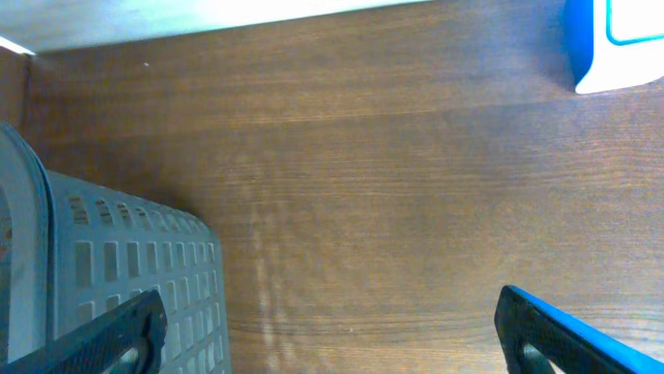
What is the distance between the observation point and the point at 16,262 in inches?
6.47

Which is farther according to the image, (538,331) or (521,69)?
(521,69)

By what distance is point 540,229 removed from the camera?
381mm

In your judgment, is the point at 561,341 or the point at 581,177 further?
the point at 581,177

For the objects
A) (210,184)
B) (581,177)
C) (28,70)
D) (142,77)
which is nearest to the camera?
(581,177)

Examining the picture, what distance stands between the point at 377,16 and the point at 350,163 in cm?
20.4

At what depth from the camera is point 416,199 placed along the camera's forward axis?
16.11 inches

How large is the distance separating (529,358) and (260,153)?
40.7cm

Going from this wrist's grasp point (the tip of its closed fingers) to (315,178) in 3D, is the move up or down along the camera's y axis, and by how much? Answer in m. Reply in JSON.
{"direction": "up", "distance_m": 0.046}

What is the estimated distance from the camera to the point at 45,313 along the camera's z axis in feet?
0.551

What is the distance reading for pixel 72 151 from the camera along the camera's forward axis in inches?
19.89

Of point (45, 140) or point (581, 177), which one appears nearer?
point (581, 177)

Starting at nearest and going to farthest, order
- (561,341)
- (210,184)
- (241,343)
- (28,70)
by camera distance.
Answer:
(561,341)
(241,343)
(210,184)
(28,70)

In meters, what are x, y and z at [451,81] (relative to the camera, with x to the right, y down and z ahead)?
(0.148, -0.133, 0.421)

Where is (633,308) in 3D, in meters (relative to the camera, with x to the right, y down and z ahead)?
(0.319, 0.128, 0.355)

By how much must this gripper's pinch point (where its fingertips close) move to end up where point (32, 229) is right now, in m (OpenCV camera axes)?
(-0.151, -0.013, 0.073)

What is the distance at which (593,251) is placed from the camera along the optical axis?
36.9 centimetres

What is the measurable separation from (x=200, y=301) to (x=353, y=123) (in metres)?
0.276

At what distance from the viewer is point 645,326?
0.351m

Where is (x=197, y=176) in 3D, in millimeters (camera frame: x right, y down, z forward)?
(-188, -16, 464)

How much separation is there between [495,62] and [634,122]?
0.166 meters

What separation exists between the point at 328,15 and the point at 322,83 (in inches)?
3.93

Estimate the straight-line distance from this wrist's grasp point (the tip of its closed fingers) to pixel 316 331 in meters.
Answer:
0.344

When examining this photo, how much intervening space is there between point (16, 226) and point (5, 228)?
0.011 meters

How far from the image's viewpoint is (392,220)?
41.1cm

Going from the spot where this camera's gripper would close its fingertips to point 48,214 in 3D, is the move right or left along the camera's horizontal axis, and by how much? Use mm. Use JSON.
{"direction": "left", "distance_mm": 151}

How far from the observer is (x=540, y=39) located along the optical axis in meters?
0.409
